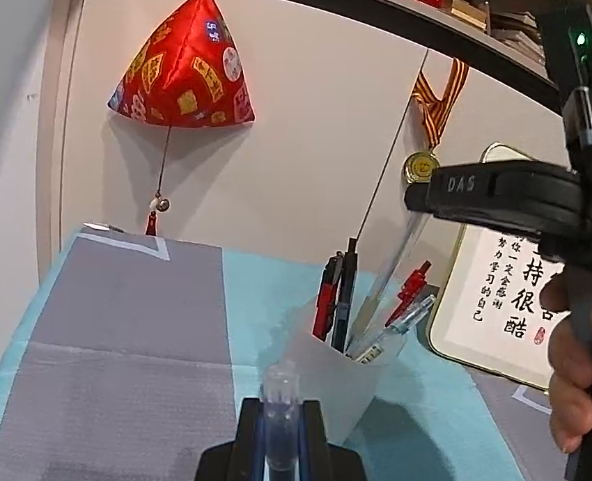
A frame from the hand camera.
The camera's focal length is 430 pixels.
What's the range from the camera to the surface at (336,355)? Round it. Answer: Approx. 0.24 m
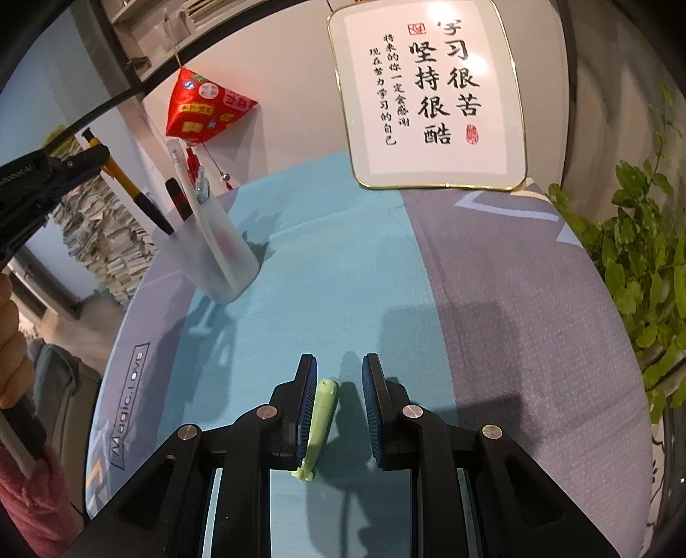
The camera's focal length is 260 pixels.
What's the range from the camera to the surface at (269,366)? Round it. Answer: Approx. 0.19 m
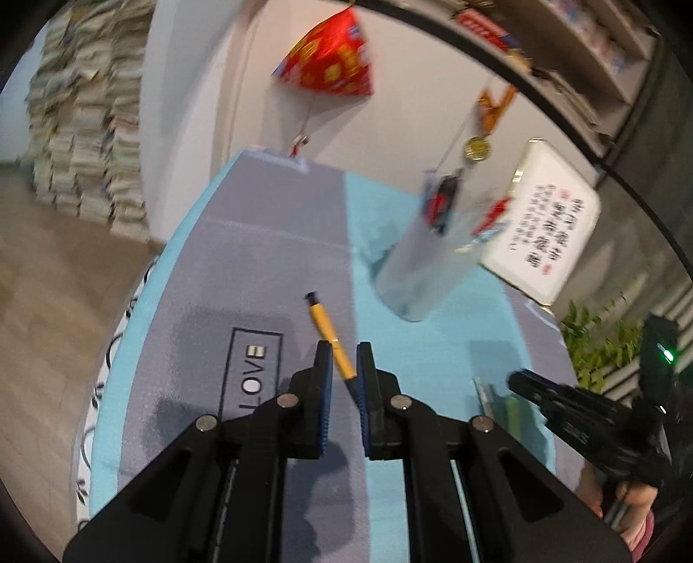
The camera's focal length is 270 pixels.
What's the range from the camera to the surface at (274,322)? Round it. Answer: Approx. 0.20 m
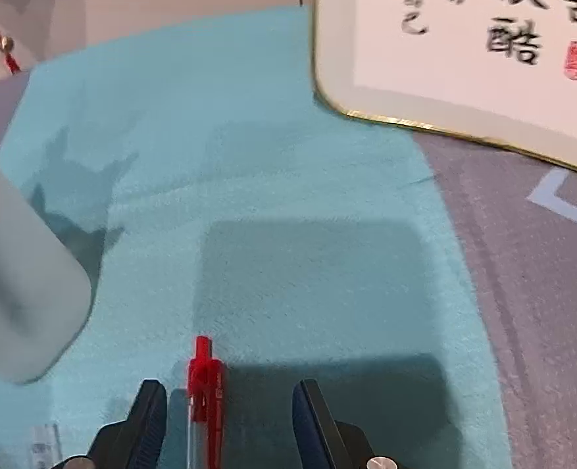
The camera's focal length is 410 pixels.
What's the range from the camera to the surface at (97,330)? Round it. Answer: Approx. 0.15 m
